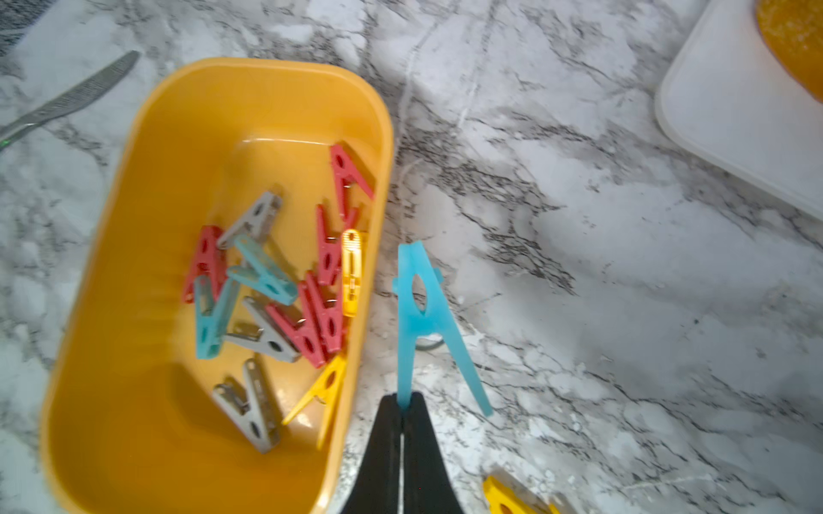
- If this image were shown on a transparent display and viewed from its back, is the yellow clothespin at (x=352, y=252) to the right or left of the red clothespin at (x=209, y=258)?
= left
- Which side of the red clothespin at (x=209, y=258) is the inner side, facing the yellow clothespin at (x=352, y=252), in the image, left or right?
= right
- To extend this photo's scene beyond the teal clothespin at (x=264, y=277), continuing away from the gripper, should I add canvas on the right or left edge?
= left
